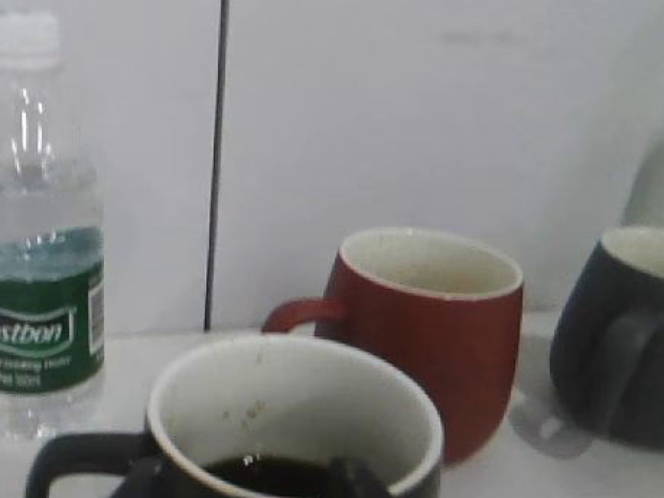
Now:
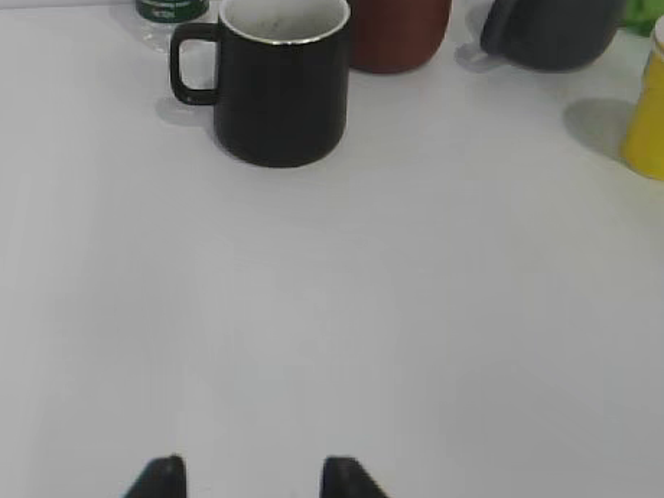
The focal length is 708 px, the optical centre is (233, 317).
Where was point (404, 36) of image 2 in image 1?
[457, 412]
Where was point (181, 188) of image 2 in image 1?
out of view
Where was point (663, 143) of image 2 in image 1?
out of view
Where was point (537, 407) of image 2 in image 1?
out of view
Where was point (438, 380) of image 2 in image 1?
out of view
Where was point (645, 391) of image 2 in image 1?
out of view
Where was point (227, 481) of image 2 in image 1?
out of view
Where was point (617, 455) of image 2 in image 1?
out of view
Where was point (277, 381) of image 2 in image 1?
out of view
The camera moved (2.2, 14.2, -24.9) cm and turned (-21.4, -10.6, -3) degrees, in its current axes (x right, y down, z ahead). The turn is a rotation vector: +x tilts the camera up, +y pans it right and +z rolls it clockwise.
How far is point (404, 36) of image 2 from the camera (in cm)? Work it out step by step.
In image 1: (457, 412)
Lens distortion: small
With the camera's turn undone = (457, 412) rotated by (21.4, 10.6, 3) degrees = (620, 157)
Parallax in x = 620 - 404 = 216 px
Pixels from centre = 620 - 233 = 387 px
Depth = (focal length * move right - pixels from centre * move ahead) / parallax = (708 * 2.2 - 387 * (-24.9)) / 216 = (1557.6 - (-9636.3)) / 216 = 11193.9 / 216 = 51.8 cm
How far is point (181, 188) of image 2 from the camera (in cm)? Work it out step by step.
In image 1: out of view, so can't triangulate
Depth by eye: about 45.2 cm
